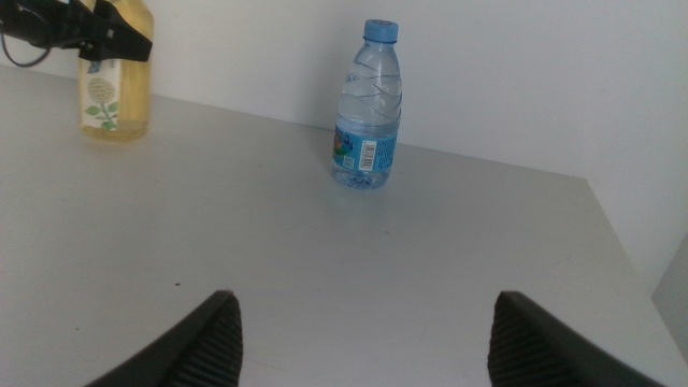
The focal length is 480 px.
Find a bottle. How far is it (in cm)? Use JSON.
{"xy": [369, 114], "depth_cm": 48.1}
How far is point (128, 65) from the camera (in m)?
0.504
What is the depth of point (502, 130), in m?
0.611
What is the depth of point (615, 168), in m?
0.605
